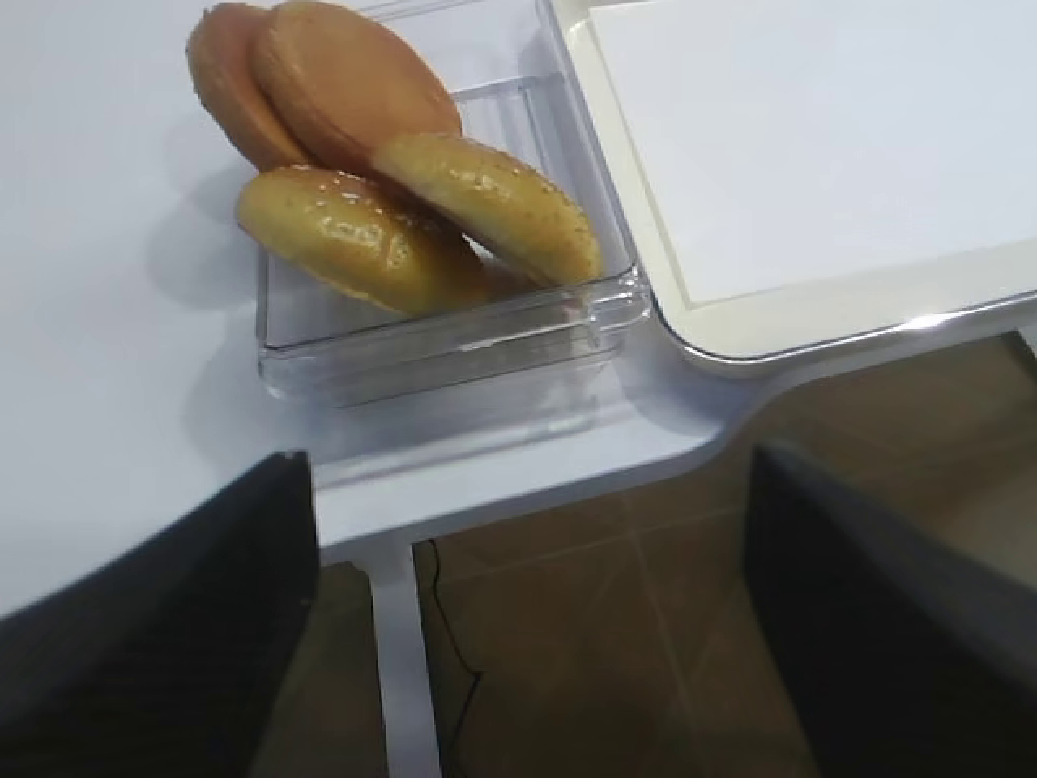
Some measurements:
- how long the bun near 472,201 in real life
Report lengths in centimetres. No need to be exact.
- Around 8 centimetres
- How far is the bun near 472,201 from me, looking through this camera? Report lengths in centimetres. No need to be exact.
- Around 25 centimetres
